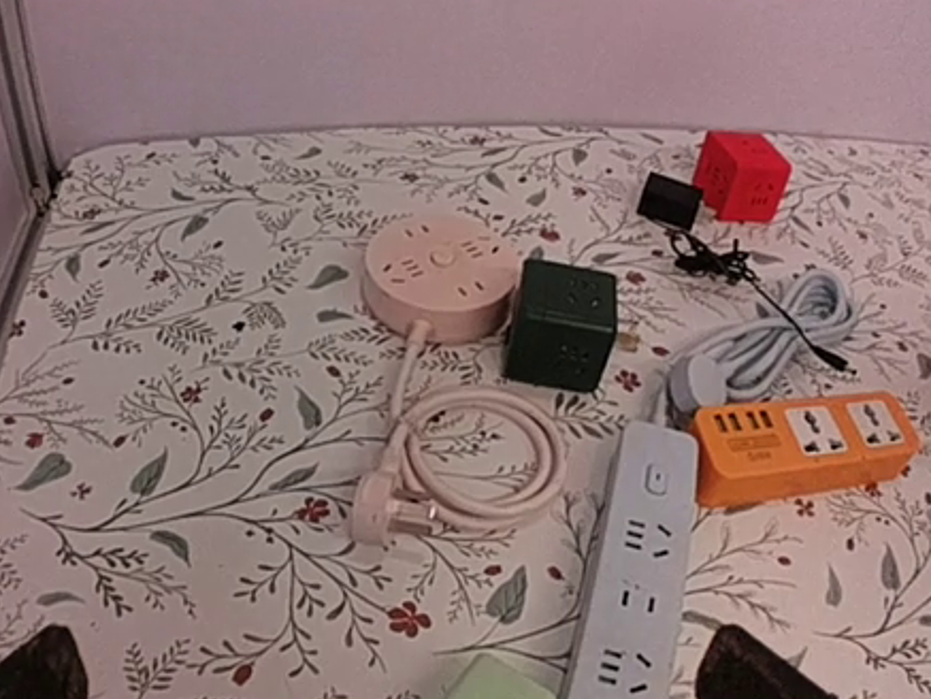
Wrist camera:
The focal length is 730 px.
Q1. Seen by the camera, which item is not farther right, the orange power strip near (787,446) or the pink round socket? Answer in JSON.
A1. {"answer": "the pink round socket"}

Q2. If both were identical tools, which would look smaller to this wrist camera, the grey power strip near (616,695) or the pink round socket? Answer in JSON.
A2. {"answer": "the pink round socket"}

Q3. Seen from in front of a backlit sign showing this photo, does the pink round socket appear to the right or left of the orange power strip near (787,446)? Answer in JSON.
A3. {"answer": "left"}

Q4. A time-of-flight sensor at the camera times light round trips. Which gives the longer round trip: the grey power strip near (616,695) or the pink round socket? Answer in JSON.
A4. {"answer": "the pink round socket"}

Q5. Where should a highlight box go to cover the grey power strip near (616,695), right or left? Answer in JSON.
A5. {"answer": "right"}

Q6. Suppose a robot must pull the grey power strip near (616,695), not push it, so it ends up further off-centre in the image. Which side of the grey power strip near (616,695) should the gripper hold, right or left? Answer in JSON.
A6. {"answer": "right"}

